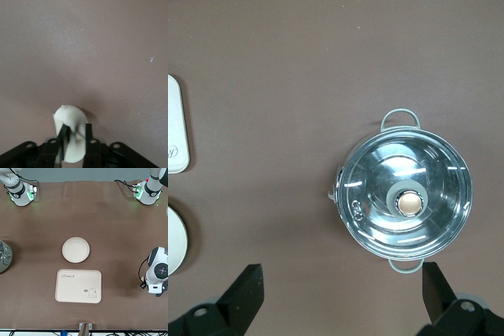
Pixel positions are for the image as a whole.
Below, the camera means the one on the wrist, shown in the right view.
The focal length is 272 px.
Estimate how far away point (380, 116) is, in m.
0.60
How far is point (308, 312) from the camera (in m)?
0.65
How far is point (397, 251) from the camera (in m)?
0.51
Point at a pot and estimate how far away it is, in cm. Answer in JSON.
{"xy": [404, 199], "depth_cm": 44.2}
